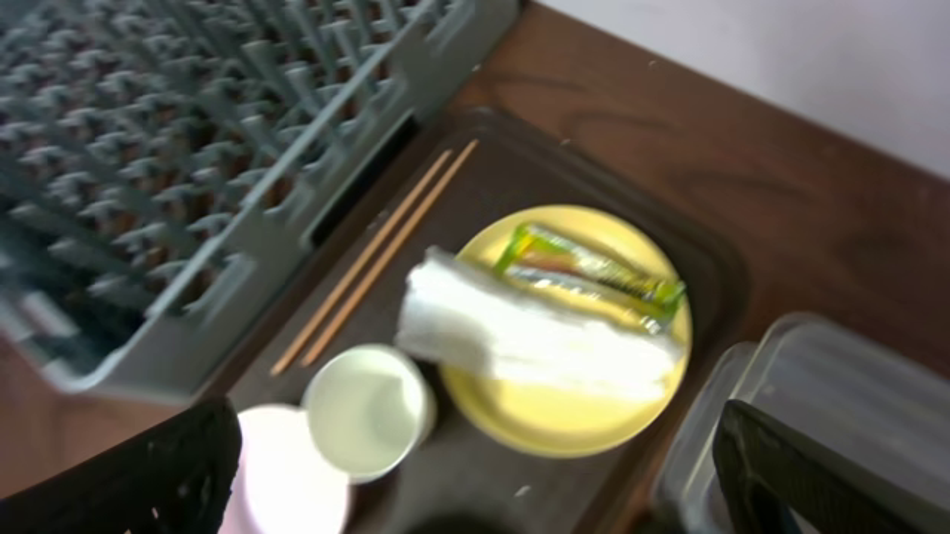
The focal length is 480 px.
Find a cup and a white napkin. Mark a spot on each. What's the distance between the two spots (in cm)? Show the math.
Cup: pixel (367, 398), depth ~ 33.0 cm
White napkin: pixel (483, 327), depth ~ 36.1 cm
Gap in the image plane ~ 9.2 cm
Depth gap = 36.1 - 33.0 = 3.1 cm
Straight-line distance = sqrt(gap in the image plane**2 + depth gap**2) = sqrt(9.2**2 + 3.1**2) = 9.7 cm
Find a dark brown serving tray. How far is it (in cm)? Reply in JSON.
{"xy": [463, 475], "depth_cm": 34.8}
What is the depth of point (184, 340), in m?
0.350
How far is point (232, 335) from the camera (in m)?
0.387
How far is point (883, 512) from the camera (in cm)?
5.8
